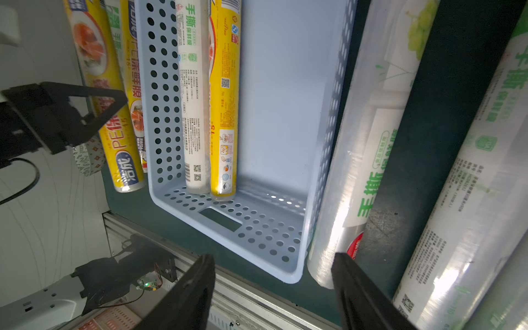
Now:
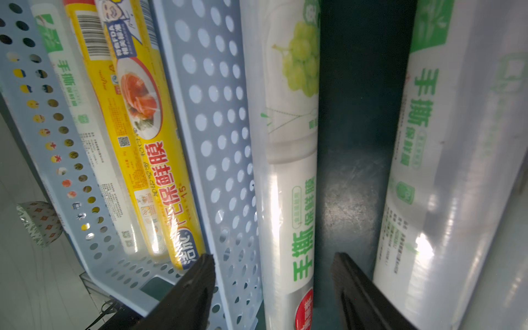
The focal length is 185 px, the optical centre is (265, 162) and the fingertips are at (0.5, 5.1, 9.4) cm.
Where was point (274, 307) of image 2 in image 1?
[328, 237]
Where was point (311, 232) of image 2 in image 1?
[381, 177]
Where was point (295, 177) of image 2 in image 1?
[389, 122]
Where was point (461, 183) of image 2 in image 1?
out of view
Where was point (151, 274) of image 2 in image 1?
[205, 205]
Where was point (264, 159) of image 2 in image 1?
[365, 104]
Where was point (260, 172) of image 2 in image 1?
[356, 115]
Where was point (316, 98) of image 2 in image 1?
[419, 63]
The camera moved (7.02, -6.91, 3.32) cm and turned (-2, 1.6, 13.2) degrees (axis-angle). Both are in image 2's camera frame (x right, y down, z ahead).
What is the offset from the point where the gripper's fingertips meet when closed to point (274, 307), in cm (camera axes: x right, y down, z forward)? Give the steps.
Match in image 1: (328, 237)
Lens distortion: small
Without the rotation = (328, 237) rotated by (2, -1.6, -13.2) degrees = (336, 214)
Disparity in y = 214 - 307 = -93 px
Pixels from centre = 214 - 162 = 52 px
Depth = (focal length * move down - pixels from centre * move ahead) / disparity = (185 * (-6.91) - 52 * 3.32) / (-93) = (-1278.35 - 172.64) / (-93) = -1450.99 / (-93) = 15.6 cm
Right of the camera ~ 0.7 cm
Down from the camera ~ 11.4 cm
Offset = (right, down, depth) - fingertips = (0.7, 11.4, 15.6) - (0.5, 5.1, 9.4) = (0.2, 6.3, 6.2) cm
If I closed now, would that point be between the fingertips? no
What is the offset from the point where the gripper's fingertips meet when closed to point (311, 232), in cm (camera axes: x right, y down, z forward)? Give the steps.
Match in image 1: (381, 177)
Lens distortion: small
Without the rotation = (381, 177) rotated by (2, -1.6, -13.2) degrees = (374, 145)
Disparity in y = 145 - 232 = -87 px
Pixels from centre = 145 - 162 = -17 px
Depth = (focal length * move down - pixels from centre * move ahead) / disparity = (185 * (-6.91) - (-17) * 3.32) / (-87) = (-1278.35 - (-56.44)) / (-87) = -1221.91 / (-87) = 14.0 cm
Right of the camera ~ 3.5 cm
Down from the camera ~ 4.9 cm
Offset = (right, down, depth) - fingertips = (3.5, 4.9, 14.0) - (0.5, 5.1, 9.4) = (3.0, -0.2, 4.6) cm
If I closed now, would that point be between the fingertips? no
